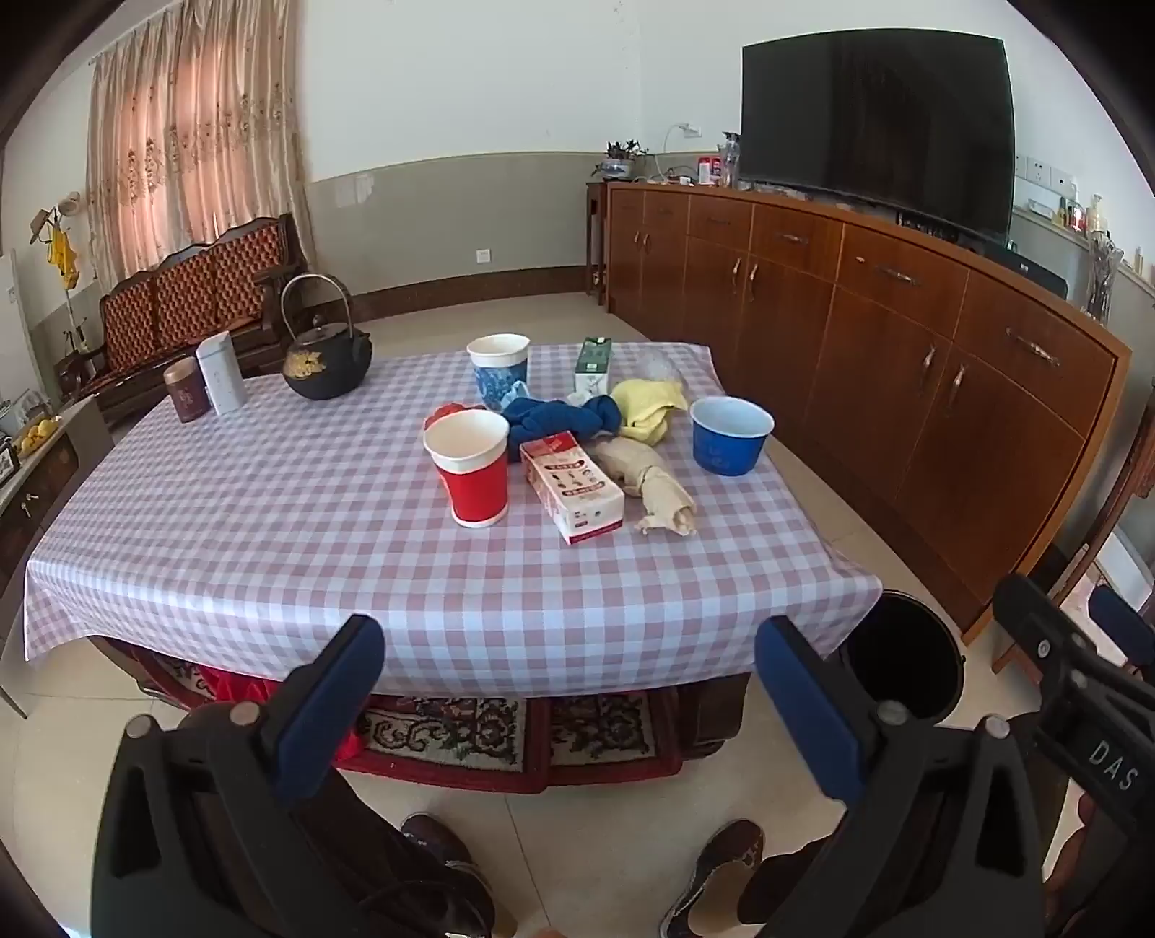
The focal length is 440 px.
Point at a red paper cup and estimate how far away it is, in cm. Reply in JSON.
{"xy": [467, 441], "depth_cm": 34.0}
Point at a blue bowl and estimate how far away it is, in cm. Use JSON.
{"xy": [728, 447], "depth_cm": 39.5}
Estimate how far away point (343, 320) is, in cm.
240.1
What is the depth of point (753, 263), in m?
1.175
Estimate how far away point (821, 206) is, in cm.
83.8
